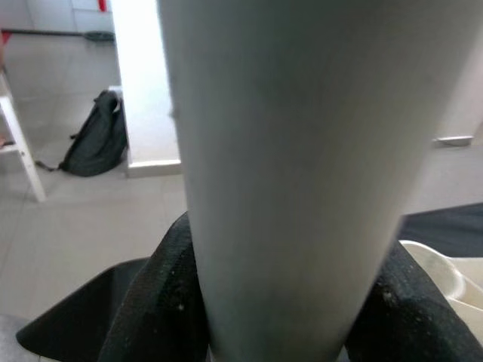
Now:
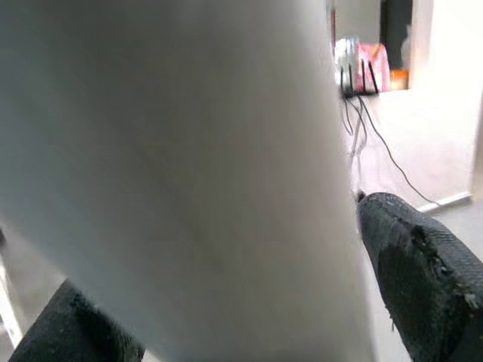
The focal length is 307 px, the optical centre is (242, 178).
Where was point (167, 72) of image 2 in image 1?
out of view
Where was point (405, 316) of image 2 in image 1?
on the gripper
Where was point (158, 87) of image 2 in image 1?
out of view
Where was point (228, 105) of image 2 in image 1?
out of view
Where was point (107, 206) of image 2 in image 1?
out of view
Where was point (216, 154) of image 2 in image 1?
out of view
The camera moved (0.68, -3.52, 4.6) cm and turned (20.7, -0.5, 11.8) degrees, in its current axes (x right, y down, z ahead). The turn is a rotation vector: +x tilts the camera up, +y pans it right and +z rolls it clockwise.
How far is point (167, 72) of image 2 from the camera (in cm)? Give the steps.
Same point in image 1: out of view, so can't triangulate
Estimated depth: about 3.8 cm
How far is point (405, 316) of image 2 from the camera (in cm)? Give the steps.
Same point in image 1: it moves with the camera, so can't triangulate
Estimated depth: about 6.7 cm
